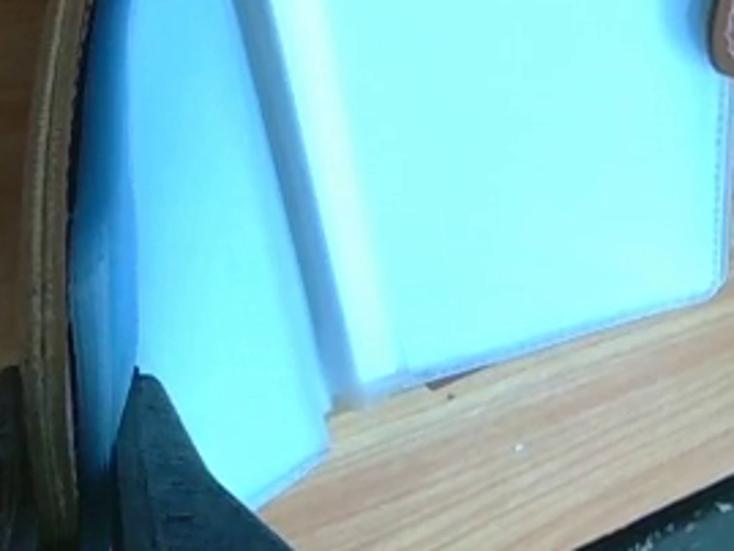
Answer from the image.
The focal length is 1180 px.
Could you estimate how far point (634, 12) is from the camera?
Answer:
0.163 metres.
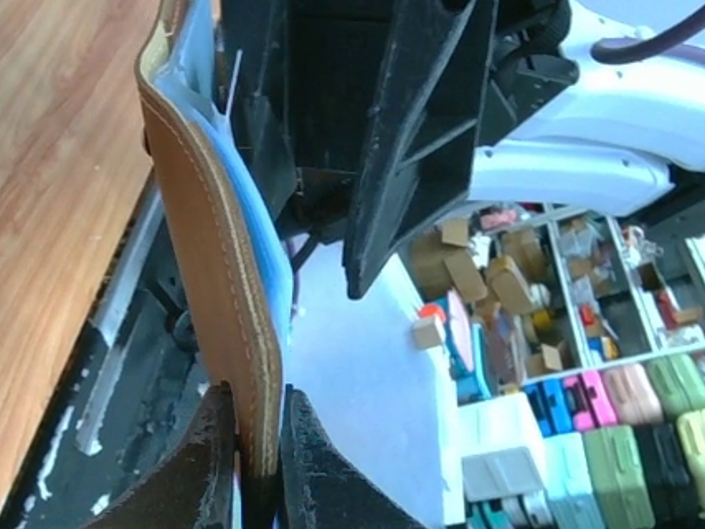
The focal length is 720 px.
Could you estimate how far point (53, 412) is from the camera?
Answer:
0.293 metres.
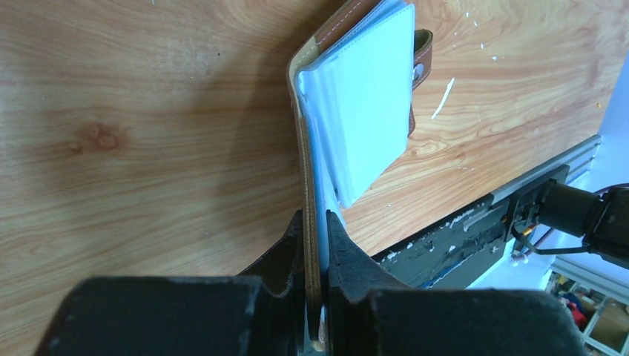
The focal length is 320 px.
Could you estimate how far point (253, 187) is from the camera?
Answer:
0.153 metres.
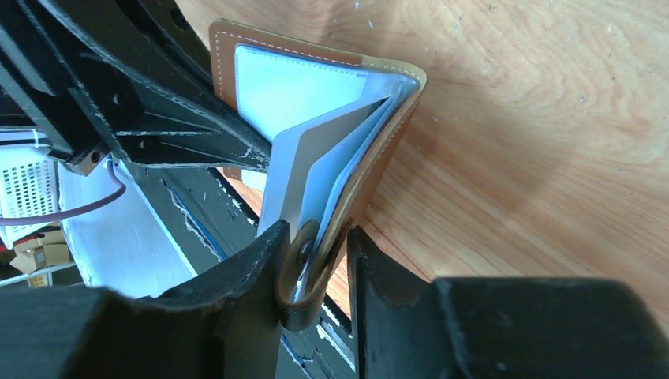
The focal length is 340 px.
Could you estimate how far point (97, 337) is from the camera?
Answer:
0.034 metres.
